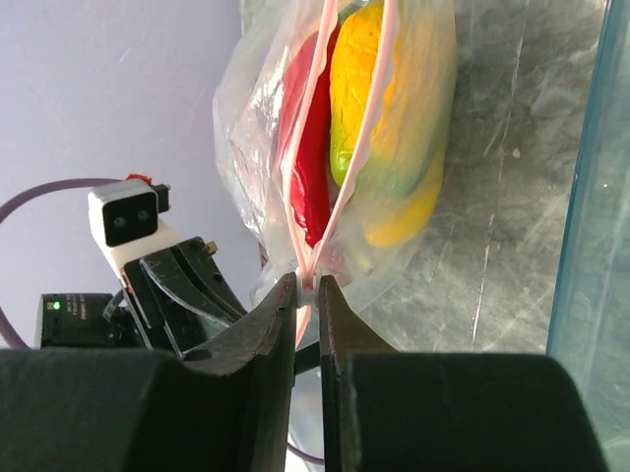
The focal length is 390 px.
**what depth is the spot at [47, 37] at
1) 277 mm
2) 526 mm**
2

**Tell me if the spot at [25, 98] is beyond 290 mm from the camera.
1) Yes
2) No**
1

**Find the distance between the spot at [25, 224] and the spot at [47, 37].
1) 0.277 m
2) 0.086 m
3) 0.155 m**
1

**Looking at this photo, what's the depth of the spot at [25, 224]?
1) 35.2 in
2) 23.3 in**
2

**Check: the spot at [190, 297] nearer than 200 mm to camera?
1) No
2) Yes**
1

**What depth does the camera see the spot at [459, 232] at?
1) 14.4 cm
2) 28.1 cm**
2

